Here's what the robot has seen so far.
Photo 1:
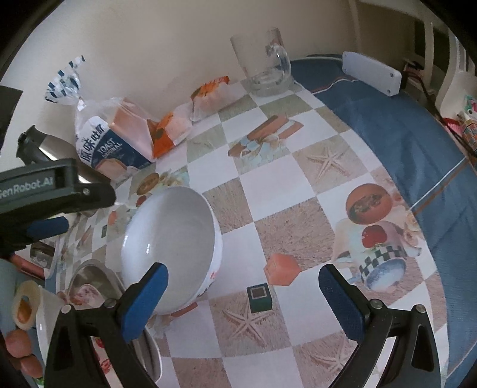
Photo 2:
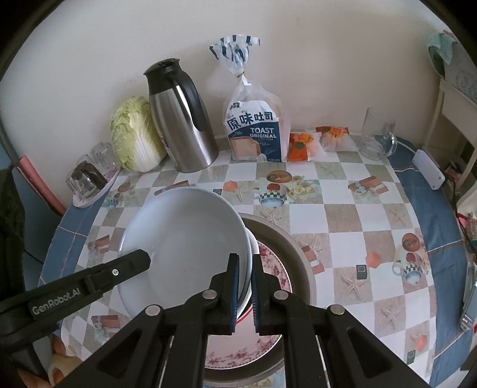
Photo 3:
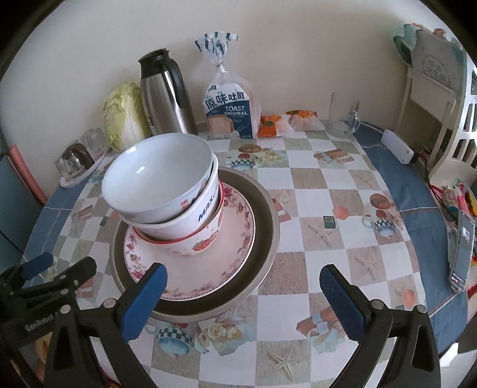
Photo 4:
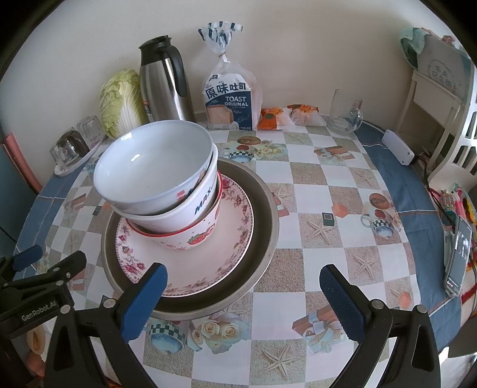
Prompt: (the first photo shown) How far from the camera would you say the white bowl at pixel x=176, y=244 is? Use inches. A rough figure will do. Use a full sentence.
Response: Measured from the camera, the white bowl at pixel x=176, y=244 is 7 inches away.

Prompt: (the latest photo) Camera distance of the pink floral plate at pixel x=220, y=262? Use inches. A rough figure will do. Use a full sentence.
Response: The pink floral plate at pixel x=220, y=262 has a depth from the camera of 8 inches.

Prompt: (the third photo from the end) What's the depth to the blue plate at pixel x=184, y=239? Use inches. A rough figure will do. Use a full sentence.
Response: The depth of the blue plate at pixel x=184, y=239 is 6 inches.

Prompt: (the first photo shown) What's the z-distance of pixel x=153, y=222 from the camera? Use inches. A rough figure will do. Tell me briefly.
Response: The depth of pixel x=153, y=222 is 7 inches.

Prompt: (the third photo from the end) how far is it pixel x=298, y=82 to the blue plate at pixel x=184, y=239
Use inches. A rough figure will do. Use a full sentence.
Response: The real-world distance between pixel x=298, y=82 and the blue plate at pixel x=184, y=239 is approximately 18 inches.

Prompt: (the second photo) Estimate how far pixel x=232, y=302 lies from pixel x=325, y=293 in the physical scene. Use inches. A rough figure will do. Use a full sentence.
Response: Measured point to point, pixel x=325, y=293 and pixel x=232, y=302 are 8 inches apart.

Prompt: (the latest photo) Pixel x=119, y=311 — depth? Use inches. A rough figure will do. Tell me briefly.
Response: The range from the camera to pixel x=119, y=311 is 2 inches.

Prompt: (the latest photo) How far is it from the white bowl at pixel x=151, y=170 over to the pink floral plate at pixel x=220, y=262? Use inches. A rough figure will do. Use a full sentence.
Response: The estimated distance from the pink floral plate at pixel x=220, y=262 to the white bowl at pixel x=151, y=170 is 5 inches.

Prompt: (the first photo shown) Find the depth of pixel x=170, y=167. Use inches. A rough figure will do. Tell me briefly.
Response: The depth of pixel x=170, y=167 is 11 inches.

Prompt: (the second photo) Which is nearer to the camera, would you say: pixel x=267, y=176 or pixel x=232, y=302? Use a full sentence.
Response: Out of pixel x=267, y=176 and pixel x=232, y=302, closest to the camera is pixel x=232, y=302.

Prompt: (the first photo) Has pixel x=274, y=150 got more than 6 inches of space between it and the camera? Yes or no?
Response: yes

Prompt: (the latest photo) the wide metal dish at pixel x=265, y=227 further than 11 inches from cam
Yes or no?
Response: no

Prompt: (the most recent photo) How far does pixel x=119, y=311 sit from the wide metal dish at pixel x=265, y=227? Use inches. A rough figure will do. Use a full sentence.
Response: Measured point to point, the wide metal dish at pixel x=265, y=227 and pixel x=119, y=311 are 7 inches apart.

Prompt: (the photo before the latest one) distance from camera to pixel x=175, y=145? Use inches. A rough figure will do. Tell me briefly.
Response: The camera is separated from pixel x=175, y=145 by 8 inches.

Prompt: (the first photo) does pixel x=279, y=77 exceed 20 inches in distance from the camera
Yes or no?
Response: no

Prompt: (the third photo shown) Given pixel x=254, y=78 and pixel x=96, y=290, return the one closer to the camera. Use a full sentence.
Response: Comparing how far pixel x=254, y=78 and pixel x=96, y=290 are from the camera, the nearer is pixel x=96, y=290.

